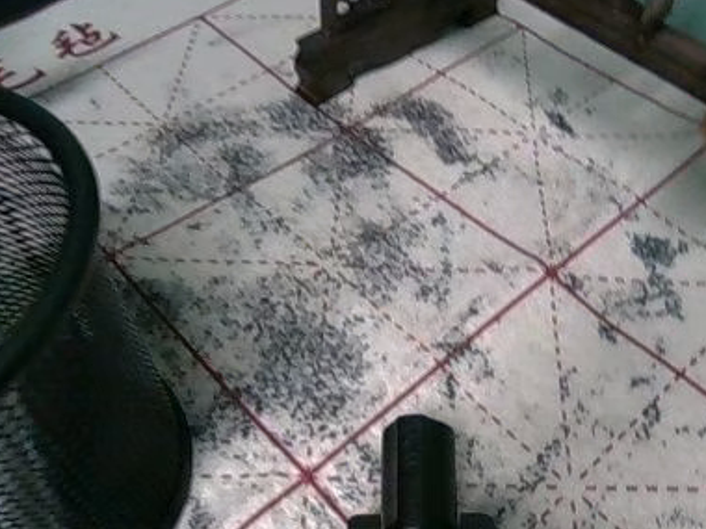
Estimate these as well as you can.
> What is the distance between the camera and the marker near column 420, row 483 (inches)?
6.1 inches
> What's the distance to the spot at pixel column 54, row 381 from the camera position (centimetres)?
12.3 centimetres
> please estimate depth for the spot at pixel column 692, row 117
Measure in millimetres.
278 millimetres
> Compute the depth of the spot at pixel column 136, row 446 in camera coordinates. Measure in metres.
0.160 metres
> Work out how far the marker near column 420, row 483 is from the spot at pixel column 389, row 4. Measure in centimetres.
19.5 centimetres
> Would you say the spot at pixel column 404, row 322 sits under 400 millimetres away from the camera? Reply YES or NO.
YES
